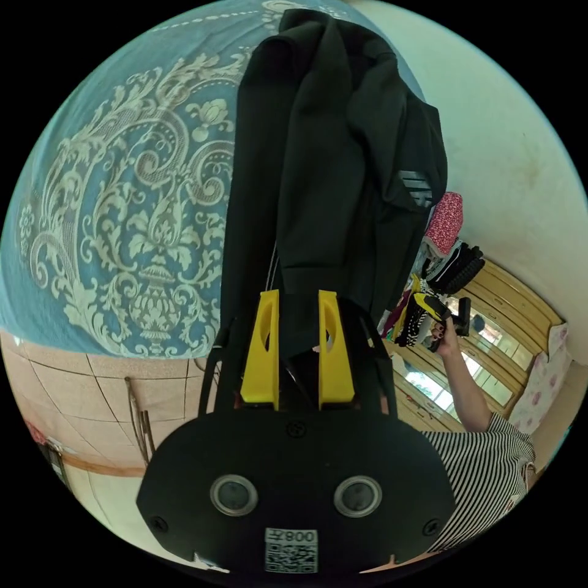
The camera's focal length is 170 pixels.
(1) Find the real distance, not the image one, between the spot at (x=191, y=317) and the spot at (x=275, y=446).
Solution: 10.4 inches
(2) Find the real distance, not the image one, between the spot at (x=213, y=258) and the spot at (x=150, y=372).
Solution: 49.5 inches
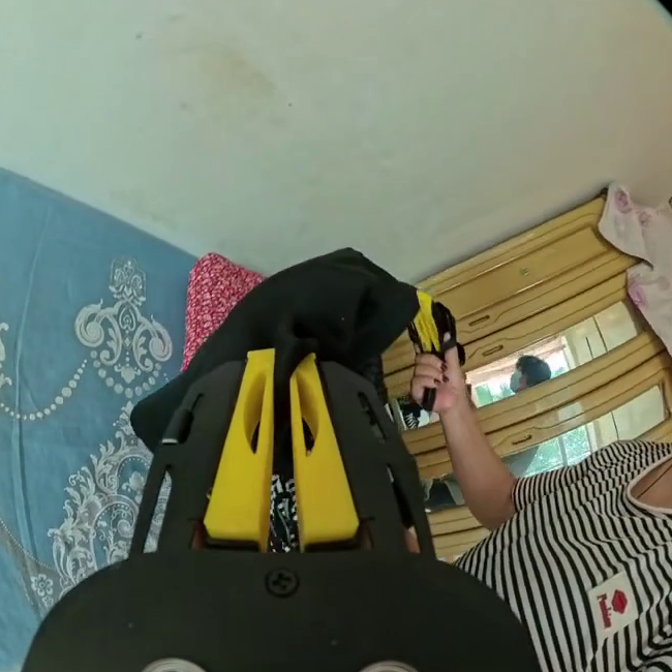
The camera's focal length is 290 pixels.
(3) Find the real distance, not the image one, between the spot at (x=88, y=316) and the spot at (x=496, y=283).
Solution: 56.2 inches
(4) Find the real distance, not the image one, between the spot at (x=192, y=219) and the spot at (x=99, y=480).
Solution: 28.1 inches
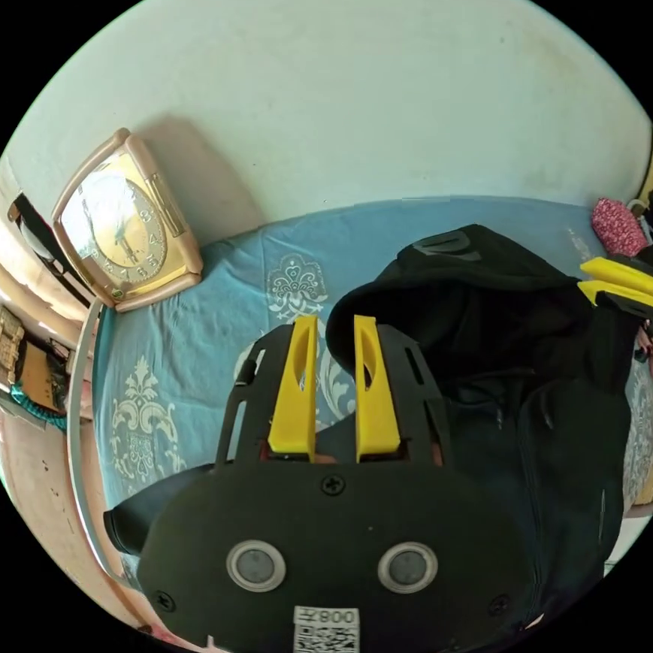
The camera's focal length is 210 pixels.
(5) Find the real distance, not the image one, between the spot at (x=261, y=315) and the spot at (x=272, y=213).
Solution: 9.8 inches
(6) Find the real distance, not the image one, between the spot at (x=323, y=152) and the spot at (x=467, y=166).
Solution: 13.5 inches
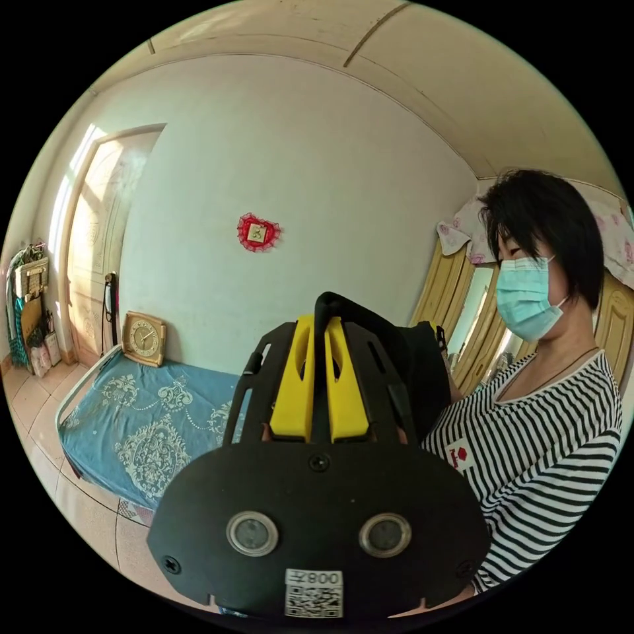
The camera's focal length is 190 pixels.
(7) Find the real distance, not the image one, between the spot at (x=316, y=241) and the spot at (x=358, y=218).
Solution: 15.2 inches
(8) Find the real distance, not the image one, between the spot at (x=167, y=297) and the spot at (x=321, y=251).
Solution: 49.0 inches
